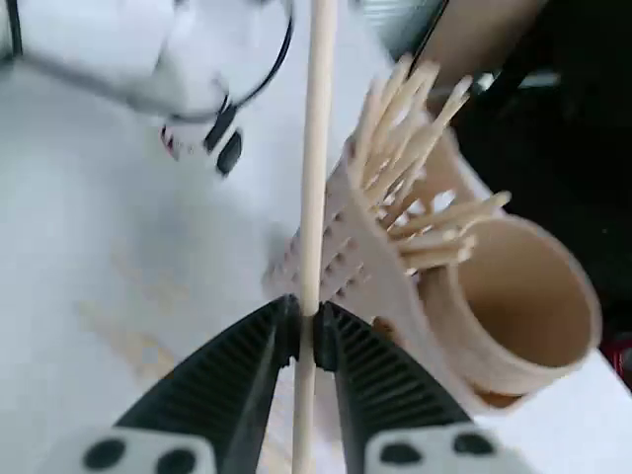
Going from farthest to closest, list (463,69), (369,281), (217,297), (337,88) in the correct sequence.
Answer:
1. (463,69)
2. (337,88)
3. (217,297)
4. (369,281)

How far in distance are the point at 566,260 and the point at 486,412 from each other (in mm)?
80

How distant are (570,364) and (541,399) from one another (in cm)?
25.9

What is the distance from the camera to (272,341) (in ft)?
0.37

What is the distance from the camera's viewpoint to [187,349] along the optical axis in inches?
12.08

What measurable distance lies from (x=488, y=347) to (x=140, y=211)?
10.57 inches

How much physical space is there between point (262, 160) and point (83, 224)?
0.507 feet

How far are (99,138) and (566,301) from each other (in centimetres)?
34.2

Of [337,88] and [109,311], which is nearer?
[109,311]

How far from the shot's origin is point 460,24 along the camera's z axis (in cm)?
114.5

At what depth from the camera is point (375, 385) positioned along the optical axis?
9.6 centimetres

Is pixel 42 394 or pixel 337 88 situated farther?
pixel 337 88

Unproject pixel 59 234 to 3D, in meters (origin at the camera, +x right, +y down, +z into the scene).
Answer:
(-0.184, -0.002, 0.309)

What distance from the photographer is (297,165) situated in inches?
16.32

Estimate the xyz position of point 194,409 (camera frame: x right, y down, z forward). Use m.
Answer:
(-0.026, 0.033, 0.087)

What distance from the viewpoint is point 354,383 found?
97 mm

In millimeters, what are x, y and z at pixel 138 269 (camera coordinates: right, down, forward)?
(-134, 23, 319)

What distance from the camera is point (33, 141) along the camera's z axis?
0.33 m

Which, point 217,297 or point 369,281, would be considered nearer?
point 369,281

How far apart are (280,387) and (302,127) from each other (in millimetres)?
246

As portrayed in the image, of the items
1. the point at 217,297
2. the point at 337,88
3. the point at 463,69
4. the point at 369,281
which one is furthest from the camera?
the point at 463,69

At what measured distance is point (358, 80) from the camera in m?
0.50

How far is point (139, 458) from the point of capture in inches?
2.82
